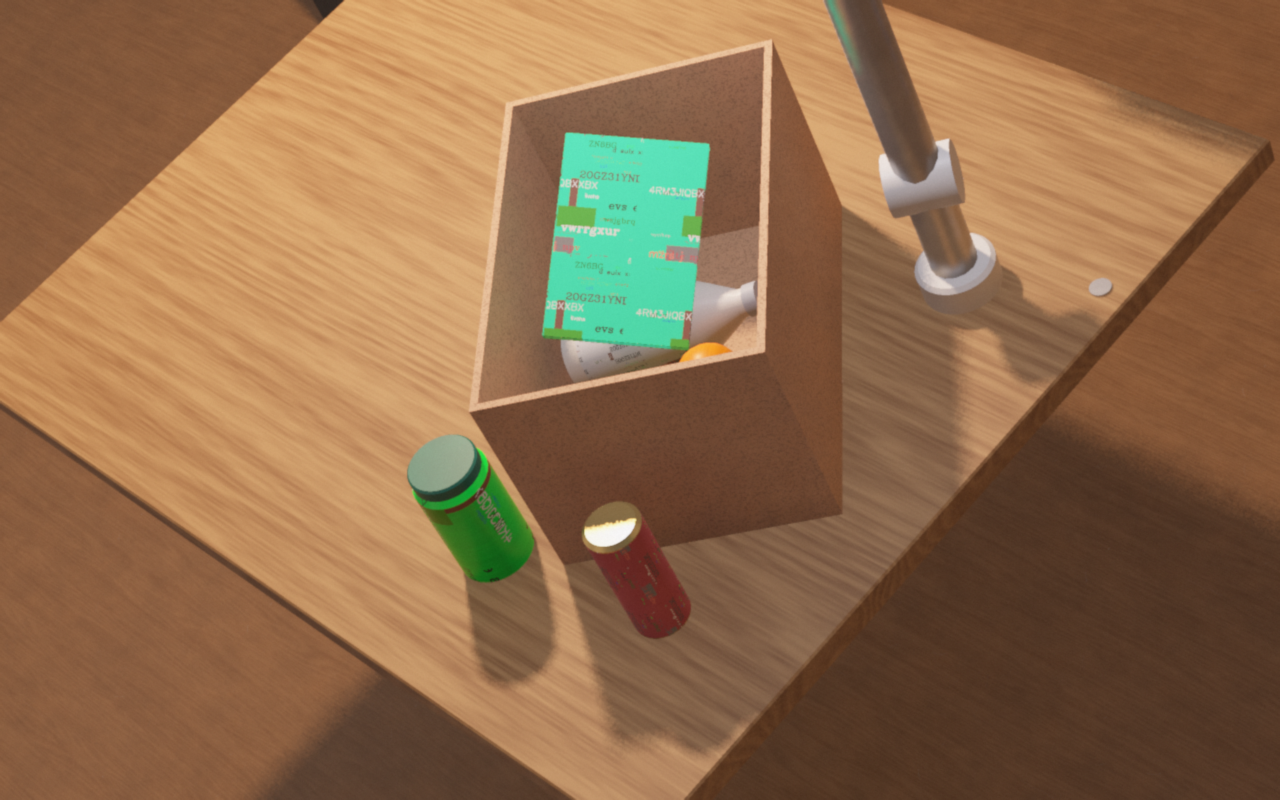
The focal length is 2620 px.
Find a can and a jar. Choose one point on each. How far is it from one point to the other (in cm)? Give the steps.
Can: at (636, 569), depth ≈ 218.3 cm
Jar: at (470, 508), depth ≈ 228.7 cm
Gap across the image ≈ 15.2 cm
Depth gap = 228.7 - 218.3 = 10.4 cm
Straight-line distance = √(gap across the image² + depth gap²) = √(15.2² + 10.4²) = 18.4 cm
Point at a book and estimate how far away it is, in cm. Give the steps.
Position in the image: (626, 241)
Edge pixels: (615, 343), (636, 138)
Size in pixels = √((636 - 615)² + (343 - 138)²) = 206 px
Physical size ≈ 18.9 cm
Distance from the camera = focal length × physical size / size in pixels = 2620 × 18.9 / 206 = 240.4 cm
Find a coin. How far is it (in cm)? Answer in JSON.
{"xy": [1100, 287], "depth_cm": 233.7}
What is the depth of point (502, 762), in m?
3.225
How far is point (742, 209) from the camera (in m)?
2.525
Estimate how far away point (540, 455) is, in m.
2.235
